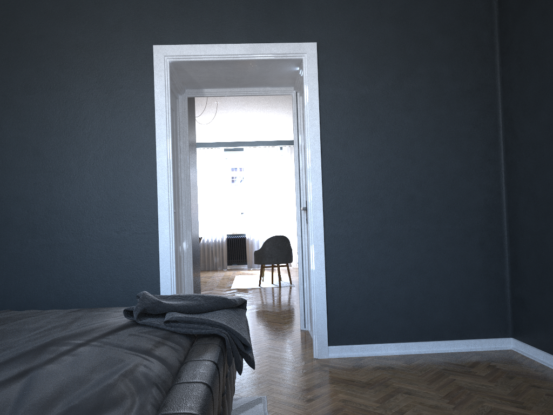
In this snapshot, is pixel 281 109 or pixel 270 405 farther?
pixel 281 109

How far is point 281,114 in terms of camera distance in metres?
8.83

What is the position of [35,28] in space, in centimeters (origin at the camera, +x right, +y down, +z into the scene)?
(-172, -133, 341)

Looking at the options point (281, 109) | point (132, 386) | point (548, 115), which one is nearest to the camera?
point (132, 386)

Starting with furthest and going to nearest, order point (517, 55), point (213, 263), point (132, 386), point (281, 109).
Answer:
point (213, 263) > point (281, 109) > point (517, 55) > point (132, 386)

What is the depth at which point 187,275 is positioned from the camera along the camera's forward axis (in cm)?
432

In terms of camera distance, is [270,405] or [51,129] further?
[51,129]

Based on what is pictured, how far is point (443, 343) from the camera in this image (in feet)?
11.4

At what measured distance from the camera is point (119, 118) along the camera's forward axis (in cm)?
342

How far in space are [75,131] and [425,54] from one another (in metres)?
2.60

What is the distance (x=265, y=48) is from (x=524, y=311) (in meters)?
2.61

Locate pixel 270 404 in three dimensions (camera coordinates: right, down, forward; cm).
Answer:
(-3, 102, 258)

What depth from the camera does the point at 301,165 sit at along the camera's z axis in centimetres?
439

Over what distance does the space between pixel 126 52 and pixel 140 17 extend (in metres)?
0.28

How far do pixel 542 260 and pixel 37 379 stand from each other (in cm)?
302

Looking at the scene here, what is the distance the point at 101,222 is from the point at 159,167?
567 mm

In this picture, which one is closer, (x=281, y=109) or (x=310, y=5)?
(x=310, y=5)

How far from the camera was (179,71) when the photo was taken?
386cm

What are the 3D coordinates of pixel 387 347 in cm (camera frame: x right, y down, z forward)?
(80, 95, 346)

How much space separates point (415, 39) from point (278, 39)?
101cm

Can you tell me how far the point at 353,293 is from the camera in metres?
3.47

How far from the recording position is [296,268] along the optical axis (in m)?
10.6

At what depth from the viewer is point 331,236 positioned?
3.47m
